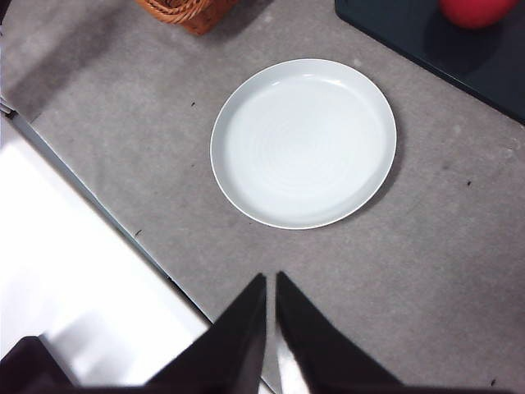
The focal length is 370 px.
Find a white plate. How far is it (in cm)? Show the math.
Location: (303, 144)
Endpoints: (211, 144), (394, 144)
Apparent size = 394 − 211 = 183 px
True size ≈ 18.4 cm
Distance from the camera = focal length × true size ÷ apparent size = 370 × 18.4 ÷ 183 = 37.2 cm
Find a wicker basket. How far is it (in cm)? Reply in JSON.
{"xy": [198, 16], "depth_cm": 41.2}
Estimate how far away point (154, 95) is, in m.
0.44
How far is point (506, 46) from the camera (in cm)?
36.8
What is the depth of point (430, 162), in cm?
35.3
